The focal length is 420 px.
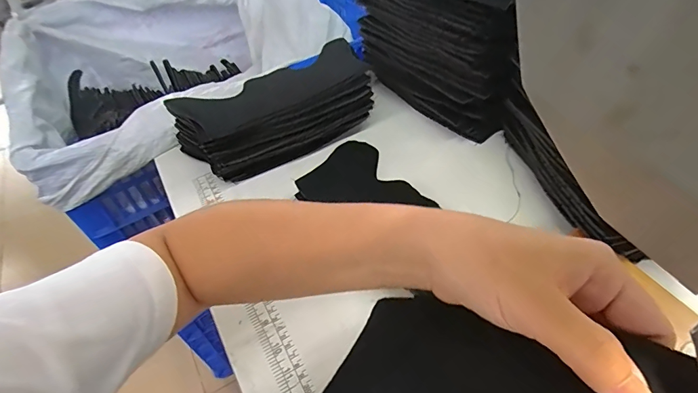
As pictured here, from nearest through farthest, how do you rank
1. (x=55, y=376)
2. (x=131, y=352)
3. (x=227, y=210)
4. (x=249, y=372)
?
(x=55, y=376) < (x=131, y=352) < (x=227, y=210) < (x=249, y=372)

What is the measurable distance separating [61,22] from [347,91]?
71.7 cm

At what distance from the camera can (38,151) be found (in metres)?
0.526

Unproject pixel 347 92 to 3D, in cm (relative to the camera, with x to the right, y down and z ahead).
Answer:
(-0.2, -12.1, 48.4)

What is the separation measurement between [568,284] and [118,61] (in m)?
0.946

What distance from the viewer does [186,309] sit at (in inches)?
12.29

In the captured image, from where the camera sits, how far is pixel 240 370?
36.4 centimetres

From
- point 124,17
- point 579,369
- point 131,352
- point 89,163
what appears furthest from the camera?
point 124,17

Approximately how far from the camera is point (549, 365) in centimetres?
18.1

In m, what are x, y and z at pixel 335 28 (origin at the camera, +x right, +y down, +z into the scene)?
(-0.025, -0.315, 0.780)

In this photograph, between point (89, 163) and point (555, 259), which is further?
point (89, 163)

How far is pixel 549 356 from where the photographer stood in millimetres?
182

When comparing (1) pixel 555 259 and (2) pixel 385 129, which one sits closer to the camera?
(1) pixel 555 259

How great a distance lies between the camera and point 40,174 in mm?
522

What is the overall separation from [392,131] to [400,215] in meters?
0.358

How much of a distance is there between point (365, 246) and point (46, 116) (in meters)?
0.662

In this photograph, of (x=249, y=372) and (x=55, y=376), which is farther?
(x=249, y=372)

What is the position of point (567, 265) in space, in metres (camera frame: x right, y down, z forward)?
(0.092, 0.029, 0.175)

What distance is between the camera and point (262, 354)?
0.373 metres

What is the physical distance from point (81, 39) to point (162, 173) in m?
0.459

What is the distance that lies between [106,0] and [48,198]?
1.580 feet

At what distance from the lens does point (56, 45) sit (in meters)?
0.780

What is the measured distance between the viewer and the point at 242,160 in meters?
0.488
